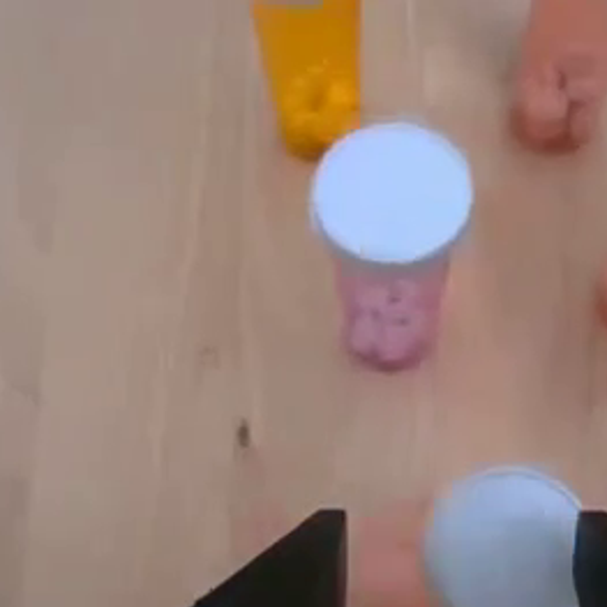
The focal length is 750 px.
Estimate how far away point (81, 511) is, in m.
0.168
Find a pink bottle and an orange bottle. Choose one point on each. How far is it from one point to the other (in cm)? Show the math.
Pink bottle: pixel (393, 185), depth ≈ 12.0 cm
Orange bottle: pixel (585, 61), depth ≈ 16.9 cm
Difference in the image plane ≈ 6.1 cm
Depth difference = 16.9 − 12.0 = 4.9 cm
Distance = √(difference in the image plane² + depth difference²) = √(6.1² + 4.9²) = 7.8 cm
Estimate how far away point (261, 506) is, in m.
0.169
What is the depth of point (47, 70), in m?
0.196
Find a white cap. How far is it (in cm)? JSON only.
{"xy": [501, 527], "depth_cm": 10.8}
